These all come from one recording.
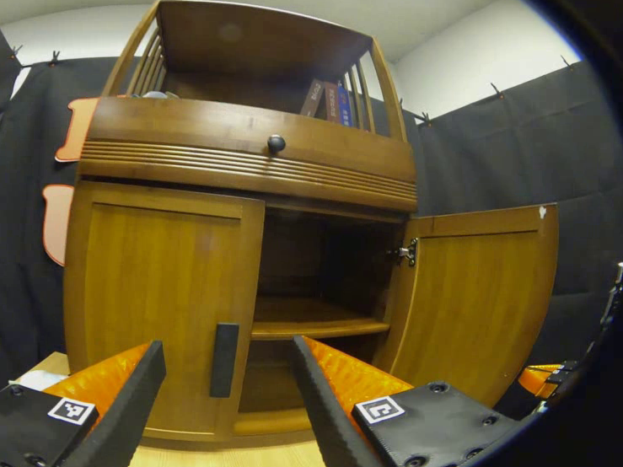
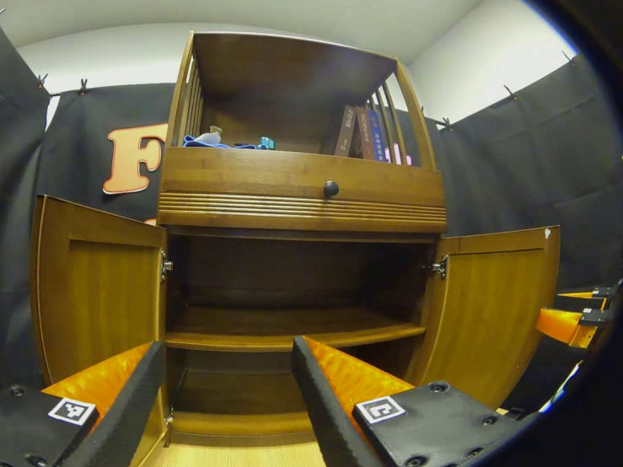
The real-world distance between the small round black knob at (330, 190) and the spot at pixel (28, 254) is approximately 100.4 cm.
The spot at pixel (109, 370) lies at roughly 7.9 cm from the camera.
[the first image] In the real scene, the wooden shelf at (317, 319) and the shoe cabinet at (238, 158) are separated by 34.0 cm, point to point.
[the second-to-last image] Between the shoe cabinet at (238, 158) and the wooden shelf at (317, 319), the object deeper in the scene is the wooden shelf.
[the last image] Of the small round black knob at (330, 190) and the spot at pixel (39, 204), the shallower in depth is the spot at pixel (39, 204).
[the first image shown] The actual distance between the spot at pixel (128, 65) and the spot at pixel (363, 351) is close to 80.1 cm.
